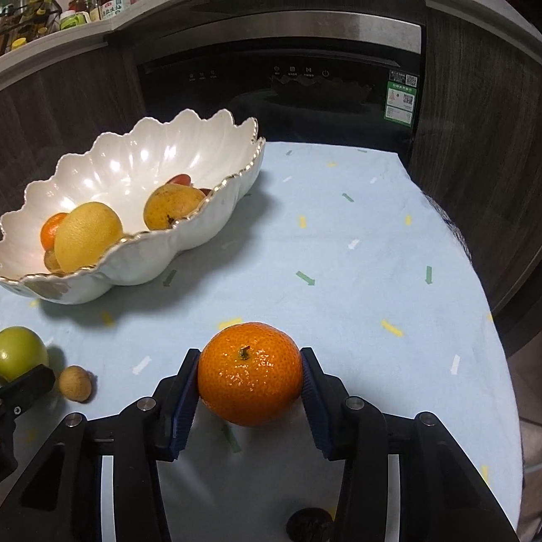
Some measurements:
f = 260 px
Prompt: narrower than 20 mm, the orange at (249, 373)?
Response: no

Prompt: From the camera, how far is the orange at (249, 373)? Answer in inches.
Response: It's about 3.6 in away.

